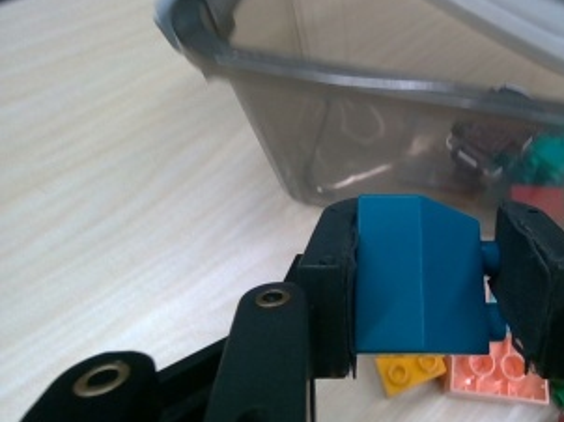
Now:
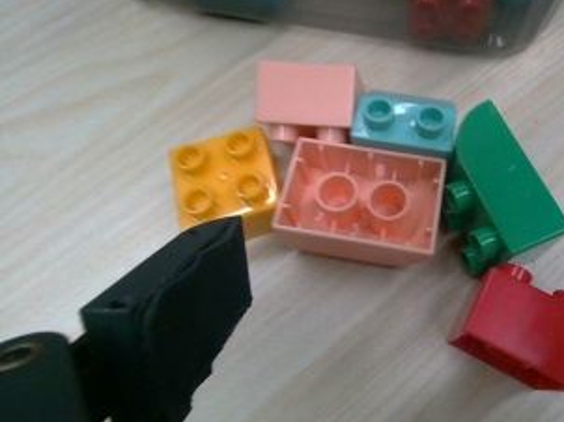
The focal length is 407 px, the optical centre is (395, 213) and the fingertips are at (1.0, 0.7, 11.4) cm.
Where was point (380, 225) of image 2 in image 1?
[509, 384]
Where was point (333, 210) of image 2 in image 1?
[483, 376]
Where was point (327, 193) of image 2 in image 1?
[477, 364]
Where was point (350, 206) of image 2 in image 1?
[491, 371]
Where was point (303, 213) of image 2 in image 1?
[463, 378]
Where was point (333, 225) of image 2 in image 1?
[481, 384]
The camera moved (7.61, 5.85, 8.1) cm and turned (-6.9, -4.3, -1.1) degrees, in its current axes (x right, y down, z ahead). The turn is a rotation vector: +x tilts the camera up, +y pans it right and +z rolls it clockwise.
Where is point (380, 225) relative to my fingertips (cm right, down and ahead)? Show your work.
In image 1: (509, 384)
Lens distortion: small
Corrected for the turn = (509, 384) rotated by (6.9, 4.3, 1.1) degrees = (534, 334)
Shift in x = 534 - 380 = 154 px
Pixels from centre = 534 - 395 = 139 px
Depth = (focal length * move right - pixels from centre * move ahead) / shift = (407 * 7.61 - 139 * 8.1) / 154 = (3097.27 - 1125.9) / 154 = 1971.37 / 154 = 12.8 cm
Right of the camera = (x - centre x) * depth / focal length = (380 - 395) * 12.8 / 407 = -0.5 cm
Down from the camera = (y - centre y) * depth / focal length = (225 - 213) * 12.8 / 407 = 0.4 cm
From the fingertips = (right, down, depth) - fingertips = (-0.5, 0.4, 12.8) - (1.0, 0.7, 11.4) = (-1.5, -0.3, 1.4) cm
Between the fingers? maybe
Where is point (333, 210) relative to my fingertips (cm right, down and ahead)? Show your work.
In image 1: (483, 376)
Lens distortion: small
Corrected for the turn = (483, 376) rotated by (6.9, 4.3, 1.1) degrees = (509, 326)
Shift in x = 509 - 333 = 176 px
Pixels from centre = 509 - 395 = 114 px
Depth = (focal length * move right - pixels from centre * move ahead) / shift = (407 * 7.61 - 114 * 8.1) / 176 = (3097.27 - 923.4) / 176 = 2173.87 / 176 = 12.4 cm
Right of the camera = (x - centre x) * depth / focal length = (333 - 395) * 12.4 / 407 = -1.9 cm
Down from the camera = (y - centre y) * depth / focal length = (210 - 213) * 12.4 / 407 = -0.1 cm
From the fingertips = (right, down, depth) - fingertips = (-1.9, -0.1, 12.4) - (1.0, 0.7, 11.4) = (-2.9, -0.8, 1.0) cm
Between the fingers? maybe
